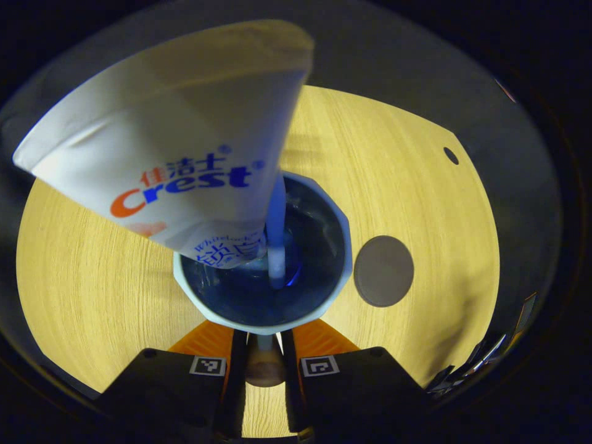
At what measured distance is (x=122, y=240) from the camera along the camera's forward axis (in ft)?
0.653

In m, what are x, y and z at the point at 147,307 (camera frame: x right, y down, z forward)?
(-0.189, 0.129, 0.180)

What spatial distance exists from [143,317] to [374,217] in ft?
1.201

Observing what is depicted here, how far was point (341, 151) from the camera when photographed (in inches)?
12.14

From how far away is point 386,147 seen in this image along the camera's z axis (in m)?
0.326

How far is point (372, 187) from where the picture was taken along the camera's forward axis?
0.298 meters

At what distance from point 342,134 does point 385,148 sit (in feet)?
0.294

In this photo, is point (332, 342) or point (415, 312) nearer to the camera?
point (332, 342)

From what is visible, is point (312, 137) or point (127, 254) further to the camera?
point (312, 137)

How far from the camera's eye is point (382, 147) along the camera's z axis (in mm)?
324

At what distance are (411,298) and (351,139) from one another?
31.2cm

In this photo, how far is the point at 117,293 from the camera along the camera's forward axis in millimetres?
174

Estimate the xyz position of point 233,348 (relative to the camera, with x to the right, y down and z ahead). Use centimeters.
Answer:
(-2.5, 6.5, 6.8)

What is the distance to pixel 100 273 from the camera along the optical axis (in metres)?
0.175

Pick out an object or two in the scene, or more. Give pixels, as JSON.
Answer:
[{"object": "light wood-grain desktop", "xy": [90, 296]}, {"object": "cup", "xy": [263, 308]}, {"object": "pale toothbrush", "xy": [275, 228]}, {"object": "round dark grey coaster", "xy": [383, 271]}]

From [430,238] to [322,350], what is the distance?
0.314 metres

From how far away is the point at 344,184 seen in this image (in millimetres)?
292

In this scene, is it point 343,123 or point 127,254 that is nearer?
point 127,254
